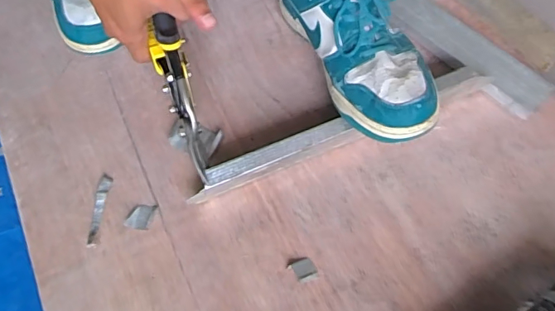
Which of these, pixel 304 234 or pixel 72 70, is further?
pixel 72 70

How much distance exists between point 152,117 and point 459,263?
36.6 cm

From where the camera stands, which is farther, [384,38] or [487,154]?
[487,154]

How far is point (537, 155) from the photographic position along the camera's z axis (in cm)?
52.7

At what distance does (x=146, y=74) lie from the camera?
56.5cm

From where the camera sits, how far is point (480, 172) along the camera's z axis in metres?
0.51

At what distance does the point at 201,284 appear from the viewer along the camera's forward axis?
466mm

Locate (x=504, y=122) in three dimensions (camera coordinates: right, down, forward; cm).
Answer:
(26.4, -3.8, 54.7)

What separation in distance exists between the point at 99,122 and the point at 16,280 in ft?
2.82

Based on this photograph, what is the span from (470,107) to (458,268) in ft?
0.63

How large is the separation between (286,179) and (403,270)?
15.2 cm

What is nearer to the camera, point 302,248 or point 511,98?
point 302,248

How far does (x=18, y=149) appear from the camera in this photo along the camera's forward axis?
1.711 ft

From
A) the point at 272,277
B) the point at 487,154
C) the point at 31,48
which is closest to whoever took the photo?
the point at 272,277

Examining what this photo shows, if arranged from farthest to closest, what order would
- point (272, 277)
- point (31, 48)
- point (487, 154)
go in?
point (31, 48), point (487, 154), point (272, 277)

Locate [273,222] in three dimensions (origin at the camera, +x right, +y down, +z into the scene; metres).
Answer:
(-0.004, 0.070, 0.491)

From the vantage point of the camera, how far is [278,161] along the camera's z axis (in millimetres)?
478

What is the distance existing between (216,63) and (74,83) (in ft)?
0.56

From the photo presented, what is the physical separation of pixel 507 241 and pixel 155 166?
0.38m

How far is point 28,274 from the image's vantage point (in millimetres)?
1179

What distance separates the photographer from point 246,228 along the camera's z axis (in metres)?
0.49

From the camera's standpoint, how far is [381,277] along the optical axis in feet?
1.54

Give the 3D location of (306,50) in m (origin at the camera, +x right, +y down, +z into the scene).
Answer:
(0.035, -0.129, 0.577)
